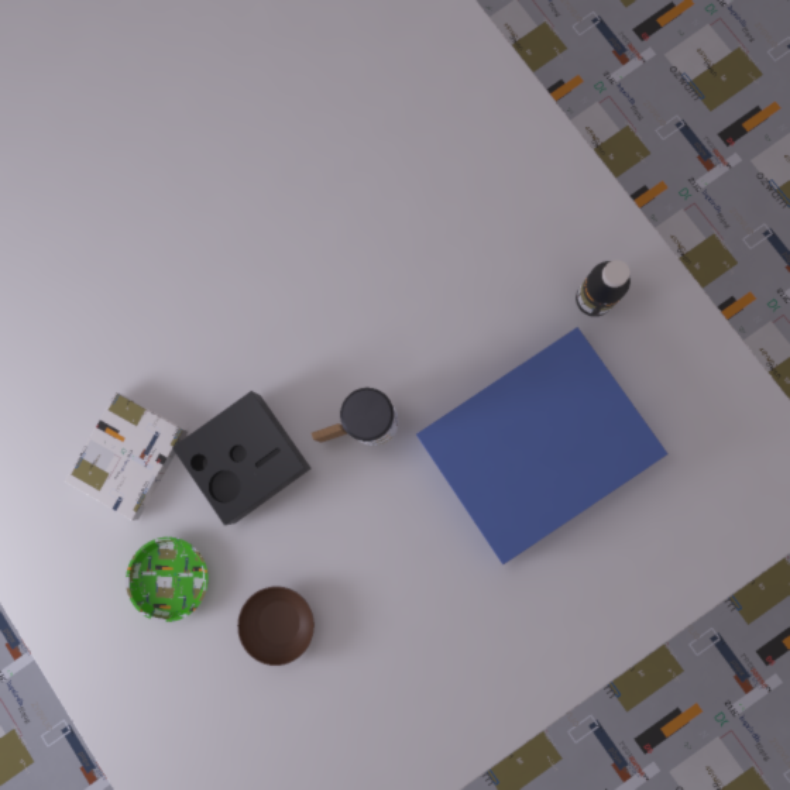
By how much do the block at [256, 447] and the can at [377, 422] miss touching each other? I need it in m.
0.074 metres
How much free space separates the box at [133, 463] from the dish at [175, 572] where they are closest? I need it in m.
0.036 metres
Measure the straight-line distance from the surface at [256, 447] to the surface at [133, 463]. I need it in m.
0.178 metres
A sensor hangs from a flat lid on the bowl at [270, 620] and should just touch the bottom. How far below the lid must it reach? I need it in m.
0.025 metres
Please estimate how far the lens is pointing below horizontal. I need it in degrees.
83°
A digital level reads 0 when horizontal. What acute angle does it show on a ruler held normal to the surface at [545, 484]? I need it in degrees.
90°
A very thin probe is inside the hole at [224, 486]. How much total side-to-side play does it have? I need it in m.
0.042 metres
